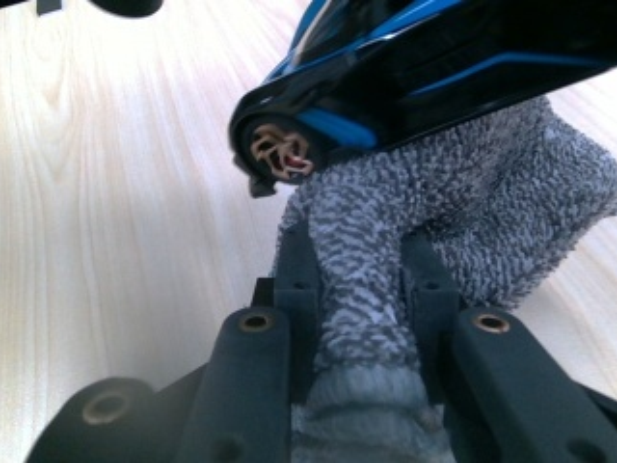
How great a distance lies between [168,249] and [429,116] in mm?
154

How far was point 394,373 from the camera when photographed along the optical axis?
2.77 inches

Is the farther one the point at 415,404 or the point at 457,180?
the point at 457,180

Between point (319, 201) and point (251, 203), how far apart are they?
12.8cm

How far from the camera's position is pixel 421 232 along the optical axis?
96 millimetres

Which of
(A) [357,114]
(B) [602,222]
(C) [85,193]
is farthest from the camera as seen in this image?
(C) [85,193]

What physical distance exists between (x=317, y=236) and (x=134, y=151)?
0.196m

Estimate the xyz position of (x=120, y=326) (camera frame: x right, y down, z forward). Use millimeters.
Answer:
(-82, 42, 184)

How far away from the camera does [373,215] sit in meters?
0.088

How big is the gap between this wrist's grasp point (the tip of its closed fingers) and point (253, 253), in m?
0.093

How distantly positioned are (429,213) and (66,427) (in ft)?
0.257

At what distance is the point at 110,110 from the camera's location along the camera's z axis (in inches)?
10.70

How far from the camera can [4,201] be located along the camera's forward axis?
0.237m

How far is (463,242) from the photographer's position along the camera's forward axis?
0.105 m

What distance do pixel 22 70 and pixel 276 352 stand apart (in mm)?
353

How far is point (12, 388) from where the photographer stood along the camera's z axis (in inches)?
6.85

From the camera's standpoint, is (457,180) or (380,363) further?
(457,180)

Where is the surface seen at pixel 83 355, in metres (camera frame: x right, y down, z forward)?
(-0.095, 0.053, 0.179)

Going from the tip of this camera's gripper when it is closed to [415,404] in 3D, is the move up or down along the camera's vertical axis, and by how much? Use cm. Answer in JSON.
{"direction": "down", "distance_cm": 2.3}

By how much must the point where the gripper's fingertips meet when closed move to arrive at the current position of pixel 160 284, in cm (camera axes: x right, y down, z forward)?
(-7.8, 1.8, 8.2)

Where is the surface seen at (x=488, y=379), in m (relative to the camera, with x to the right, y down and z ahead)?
(0.025, 0.021, 0.058)

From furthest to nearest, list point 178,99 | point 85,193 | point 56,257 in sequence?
point 178,99 > point 85,193 > point 56,257

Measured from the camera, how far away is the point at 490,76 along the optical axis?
0.077 metres

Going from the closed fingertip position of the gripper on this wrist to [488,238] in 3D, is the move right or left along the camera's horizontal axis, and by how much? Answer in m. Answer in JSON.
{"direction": "right", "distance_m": 0.035}

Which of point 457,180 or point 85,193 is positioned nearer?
point 457,180

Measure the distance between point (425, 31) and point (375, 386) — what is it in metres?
0.064

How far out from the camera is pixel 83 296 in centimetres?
19.5
